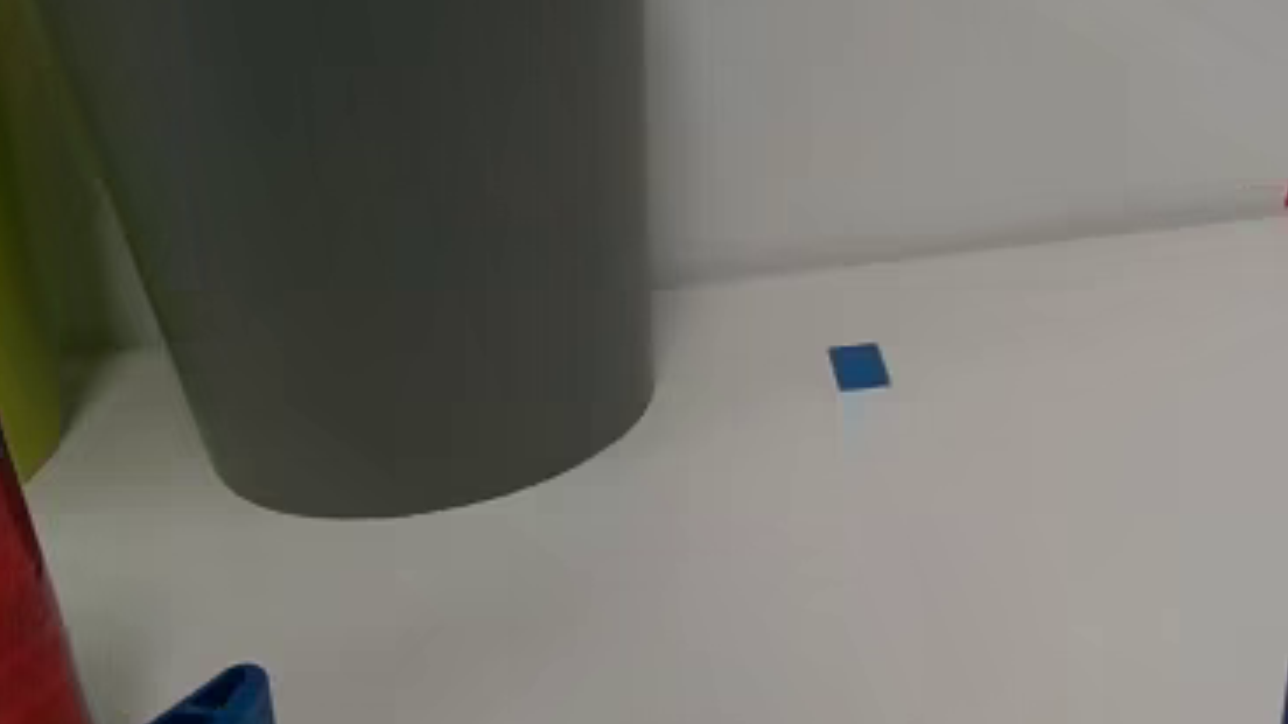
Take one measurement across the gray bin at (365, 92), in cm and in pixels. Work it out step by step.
Physical size ≈ 16.0 cm
Edges: (97, 141), (642, 103)
Size in the image = sqrt((642 - 97)^2 + (141 - 103)^2) = 546 px
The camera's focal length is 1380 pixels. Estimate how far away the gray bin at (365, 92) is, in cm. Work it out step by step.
Depth = focal length * physical size / size in the image = 1380 * 16.0 / 546 = 40.4 cm
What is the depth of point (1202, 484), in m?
0.41
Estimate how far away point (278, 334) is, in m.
0.40
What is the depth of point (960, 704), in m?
0.33
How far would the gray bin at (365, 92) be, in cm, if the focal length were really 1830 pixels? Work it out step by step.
Depth = focal length * physical size / size in the image = 1830 * 16.0 / 546 = 53.6 cm
